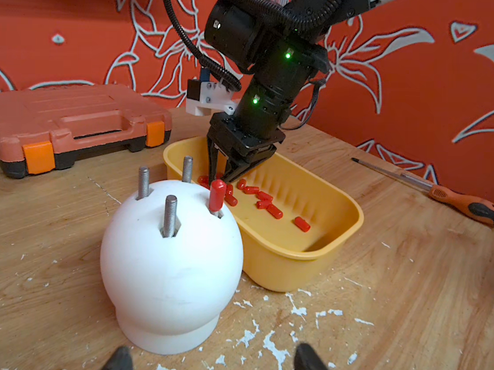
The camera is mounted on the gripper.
Current distance from fingertips to the yellow tray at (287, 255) in centimeters? A rough figure will do. Return JSON. -> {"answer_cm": 19}
If the end effector travels 20 centimeters straight along where it's pointed, does it stop short of the screw at (172, 199)? Return JSON. -> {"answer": false}
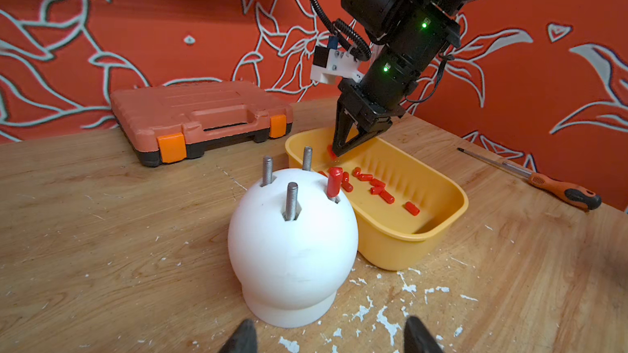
Current distance from fingertips to the yellow tray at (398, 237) in centimeters? A rough figure will do. Return JSON. -> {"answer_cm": 19}
If the end effector travels 20 centimeters straight along where it's pointed, does it stop short of the screw at (289, 216)? Return JSON. -> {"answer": false}
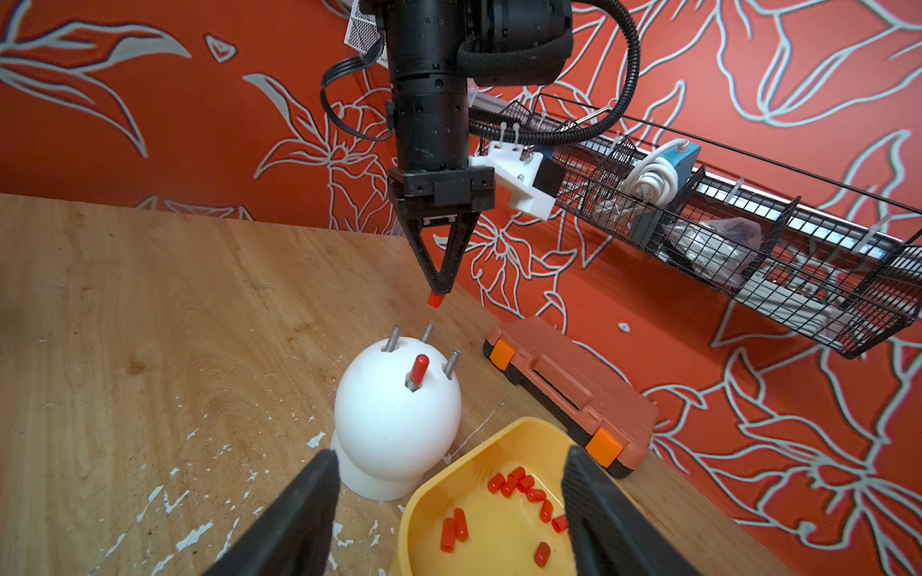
Current distance from fingertips to the yellow plastic tray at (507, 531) in centimeters? A rough figure will do. Return JSON. -> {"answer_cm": 29}
